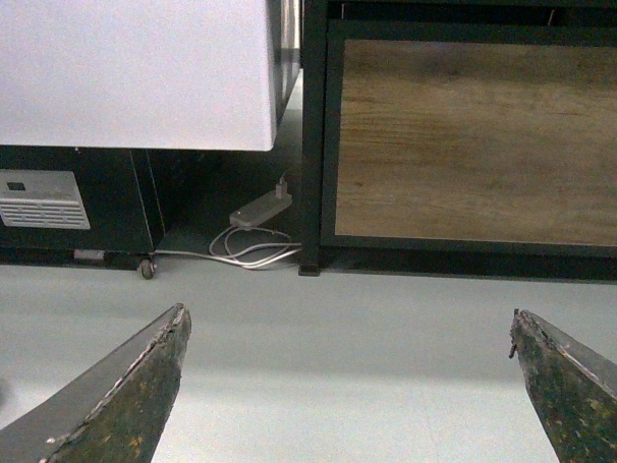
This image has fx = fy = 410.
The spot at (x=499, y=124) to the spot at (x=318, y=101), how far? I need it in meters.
Around 0.354 meters.
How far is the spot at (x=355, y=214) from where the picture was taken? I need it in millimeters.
898 millimeters from the camera.
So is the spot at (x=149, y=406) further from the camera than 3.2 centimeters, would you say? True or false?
true
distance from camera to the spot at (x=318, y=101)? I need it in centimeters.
Its depth is about 74.3 centimeters.
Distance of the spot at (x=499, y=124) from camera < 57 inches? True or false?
true
